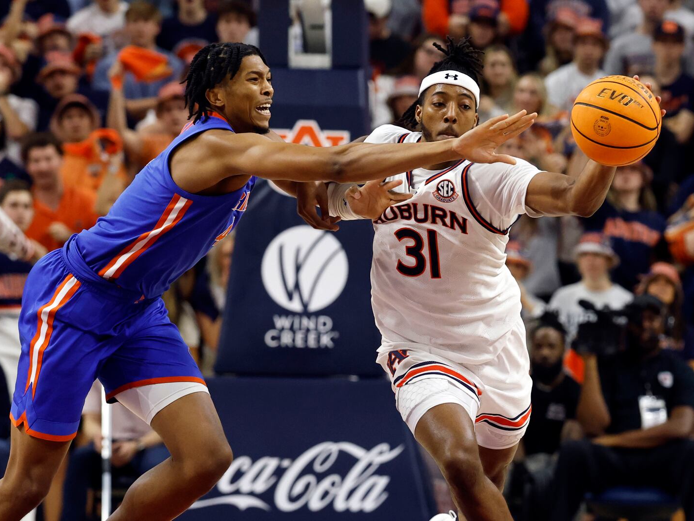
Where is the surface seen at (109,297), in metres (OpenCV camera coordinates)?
(-0.94, 0.15, 8.42)

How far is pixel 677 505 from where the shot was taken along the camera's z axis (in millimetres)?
13326

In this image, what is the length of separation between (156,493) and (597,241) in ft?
25.1

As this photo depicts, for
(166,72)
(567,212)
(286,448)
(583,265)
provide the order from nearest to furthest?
(567,212), (286,448), (583,265), (166,72)

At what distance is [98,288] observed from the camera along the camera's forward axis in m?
8.42

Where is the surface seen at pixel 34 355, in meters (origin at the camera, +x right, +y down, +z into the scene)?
(-1.23, 0.37, 8.36)

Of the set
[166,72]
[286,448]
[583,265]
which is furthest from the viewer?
[166,72]

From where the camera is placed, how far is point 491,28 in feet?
64.0

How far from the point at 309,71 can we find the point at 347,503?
2.65 m

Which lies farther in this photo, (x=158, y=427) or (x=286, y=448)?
(x=286, y=448)

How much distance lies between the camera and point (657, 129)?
813 centimetres

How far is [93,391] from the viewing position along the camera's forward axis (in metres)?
13.7

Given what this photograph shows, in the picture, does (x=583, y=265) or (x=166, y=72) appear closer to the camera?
(x=583, y=265)

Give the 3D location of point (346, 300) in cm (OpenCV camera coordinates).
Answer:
(-1, 23, 1206)

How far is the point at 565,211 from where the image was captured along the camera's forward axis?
26.8 ft

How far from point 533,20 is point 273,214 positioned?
9047 mm

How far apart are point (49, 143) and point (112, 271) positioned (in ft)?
25.2

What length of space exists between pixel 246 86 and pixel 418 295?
4.57 feet

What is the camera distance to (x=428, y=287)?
30.0ft

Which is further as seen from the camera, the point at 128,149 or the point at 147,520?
the point at 128,149

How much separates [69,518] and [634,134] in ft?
19.2

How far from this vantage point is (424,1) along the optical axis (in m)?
20.7

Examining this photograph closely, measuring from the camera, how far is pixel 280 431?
1167 centimetres
